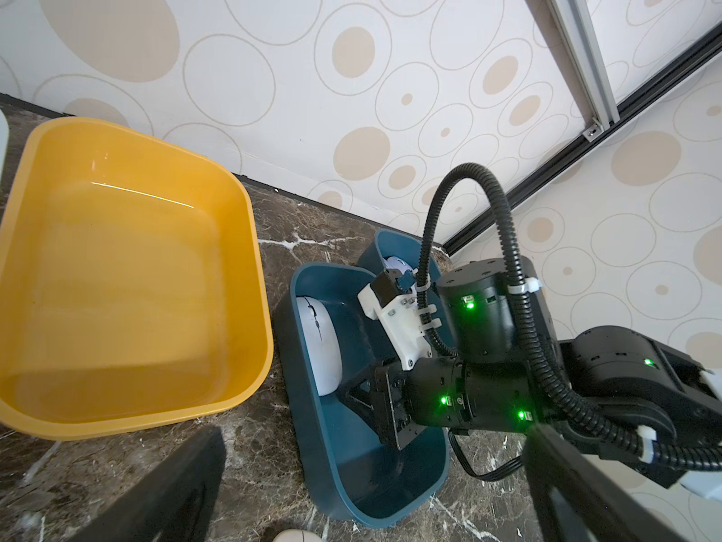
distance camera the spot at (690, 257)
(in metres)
0.525
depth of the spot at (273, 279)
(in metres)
0.385
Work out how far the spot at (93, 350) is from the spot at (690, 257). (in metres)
0.851
